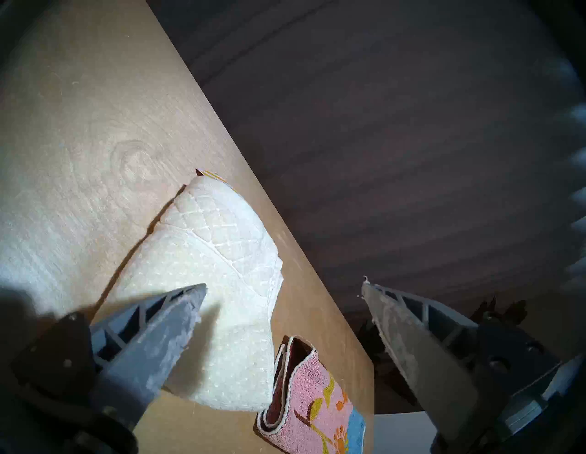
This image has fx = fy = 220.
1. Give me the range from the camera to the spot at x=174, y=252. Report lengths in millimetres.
About 163 mm
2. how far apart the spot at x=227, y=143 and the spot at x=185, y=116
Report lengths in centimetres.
About 8.0 cm
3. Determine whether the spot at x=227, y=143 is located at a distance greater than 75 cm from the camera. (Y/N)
N
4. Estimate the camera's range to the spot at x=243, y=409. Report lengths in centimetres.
About 15.9 cm
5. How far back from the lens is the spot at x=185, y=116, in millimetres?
About 275 mm
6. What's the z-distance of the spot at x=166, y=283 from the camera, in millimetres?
About 150 mm
